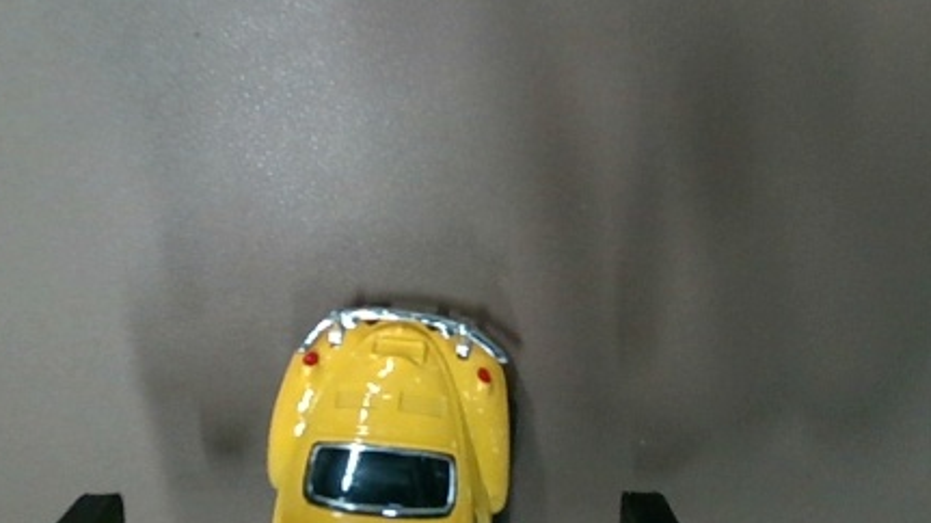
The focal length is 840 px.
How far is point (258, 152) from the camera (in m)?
0.16
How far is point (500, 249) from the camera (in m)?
0.16
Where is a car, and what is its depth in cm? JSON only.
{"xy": [385, 519], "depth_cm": 14.1}
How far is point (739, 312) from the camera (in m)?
0.16
